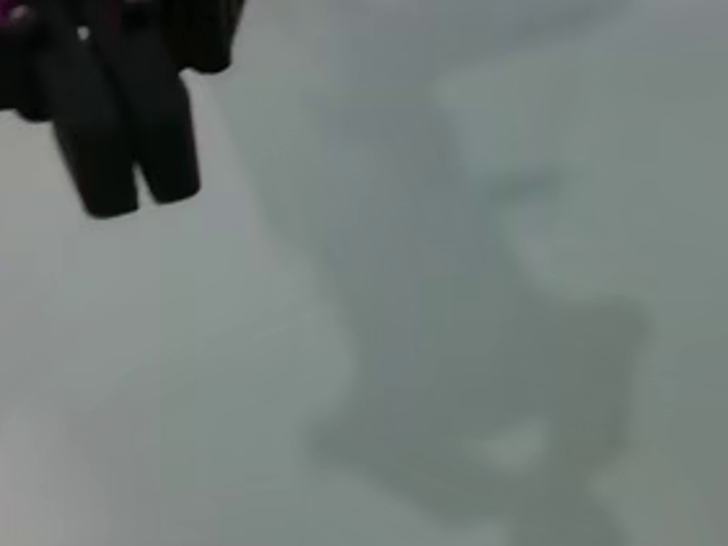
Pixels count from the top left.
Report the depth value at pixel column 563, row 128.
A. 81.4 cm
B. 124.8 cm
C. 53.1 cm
C
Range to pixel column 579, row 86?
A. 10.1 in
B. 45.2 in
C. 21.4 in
C
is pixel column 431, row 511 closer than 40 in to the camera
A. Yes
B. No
A
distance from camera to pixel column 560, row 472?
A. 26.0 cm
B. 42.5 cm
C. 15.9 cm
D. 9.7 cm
B
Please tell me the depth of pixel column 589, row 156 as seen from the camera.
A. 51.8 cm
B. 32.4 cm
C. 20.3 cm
A
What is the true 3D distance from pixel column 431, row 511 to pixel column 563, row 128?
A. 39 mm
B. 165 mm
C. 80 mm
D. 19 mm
B
